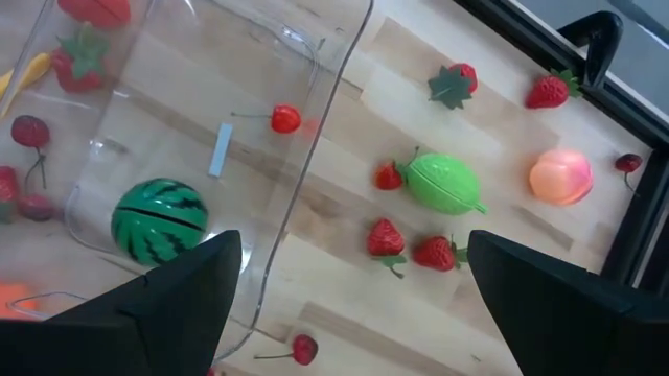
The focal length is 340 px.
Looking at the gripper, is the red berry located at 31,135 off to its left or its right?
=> left
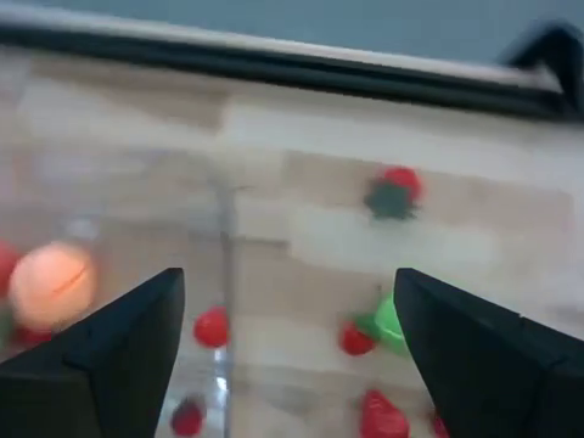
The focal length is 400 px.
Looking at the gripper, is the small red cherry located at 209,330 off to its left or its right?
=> left
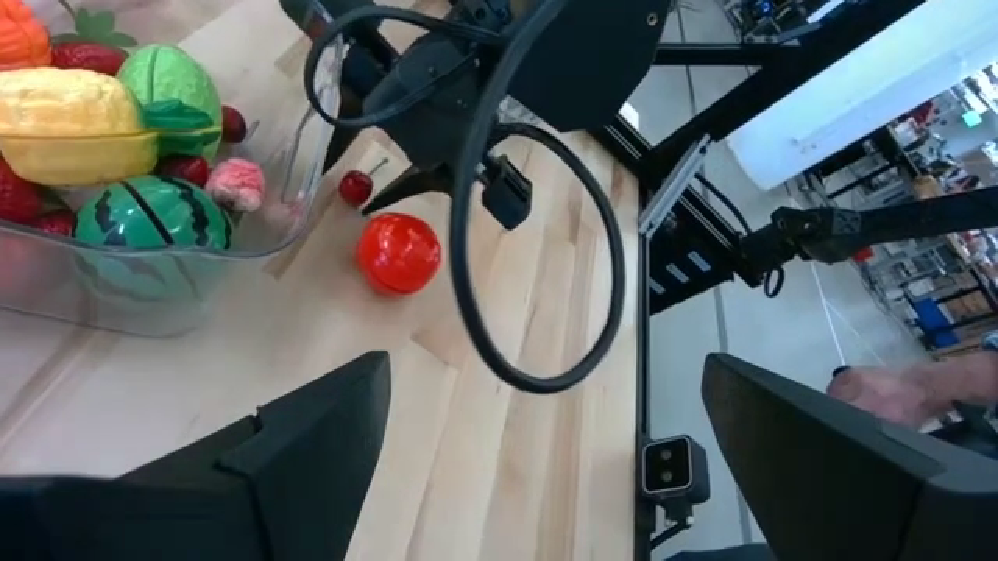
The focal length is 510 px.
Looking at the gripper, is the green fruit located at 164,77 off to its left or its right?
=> left
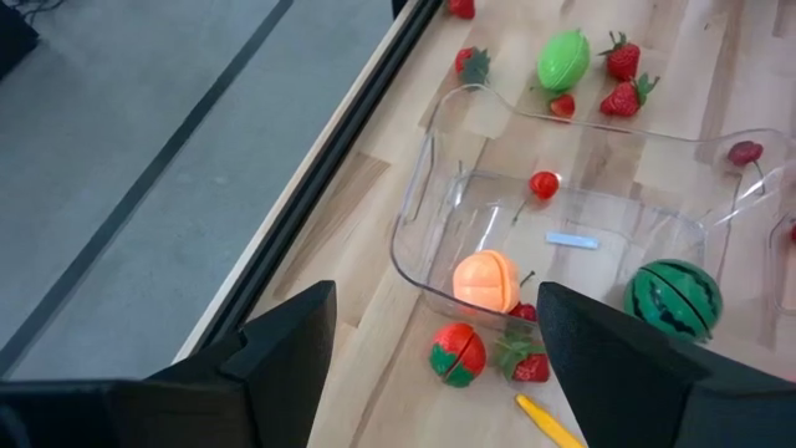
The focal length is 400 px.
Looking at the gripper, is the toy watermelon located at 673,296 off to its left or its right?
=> right
